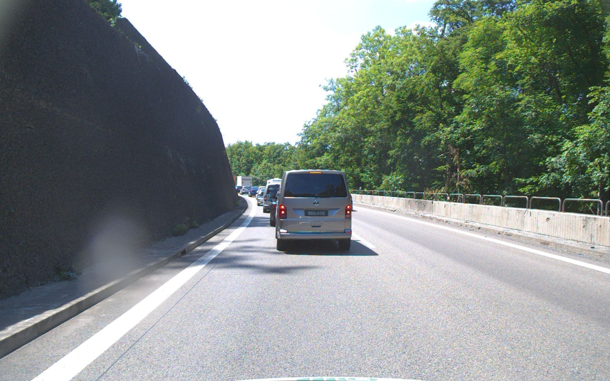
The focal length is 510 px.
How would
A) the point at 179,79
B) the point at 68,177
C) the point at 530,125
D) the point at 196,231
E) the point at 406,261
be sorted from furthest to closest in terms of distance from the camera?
1. the point at 530,125
2. the point at 179,79
3. the point at 196,231
4. the point at 406,261
5. the point at 68,177

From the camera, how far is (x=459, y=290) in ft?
26.0

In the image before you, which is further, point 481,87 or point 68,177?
point 481,87

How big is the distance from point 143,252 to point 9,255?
439 centimetres

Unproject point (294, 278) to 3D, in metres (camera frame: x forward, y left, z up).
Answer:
(8.64, 0.26, -1.46)

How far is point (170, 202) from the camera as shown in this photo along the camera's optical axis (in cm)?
1548

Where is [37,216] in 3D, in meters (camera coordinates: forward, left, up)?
(7.46, 3.96, -0.41)

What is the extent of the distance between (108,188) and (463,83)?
23278mm

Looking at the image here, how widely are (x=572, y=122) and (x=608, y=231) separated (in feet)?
56.6

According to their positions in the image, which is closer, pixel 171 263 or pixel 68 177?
pixel 68 177

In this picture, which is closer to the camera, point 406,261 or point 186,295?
point 186,295

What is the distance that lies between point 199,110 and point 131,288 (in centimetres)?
2267

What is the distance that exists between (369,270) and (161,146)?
9.30 m

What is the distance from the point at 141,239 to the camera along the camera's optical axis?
1183 cm

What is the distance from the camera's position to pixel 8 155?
7130mm

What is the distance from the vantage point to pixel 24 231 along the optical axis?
7.04m

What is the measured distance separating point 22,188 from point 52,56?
3.32 m

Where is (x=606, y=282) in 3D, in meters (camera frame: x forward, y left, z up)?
(8.62, -4.99, -1.53)

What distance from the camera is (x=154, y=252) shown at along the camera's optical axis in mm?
10950

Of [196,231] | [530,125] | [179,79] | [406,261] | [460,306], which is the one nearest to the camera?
[460,306]

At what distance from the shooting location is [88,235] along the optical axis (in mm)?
9026

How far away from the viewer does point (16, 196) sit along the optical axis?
705cm

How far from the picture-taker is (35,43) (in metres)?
8.90
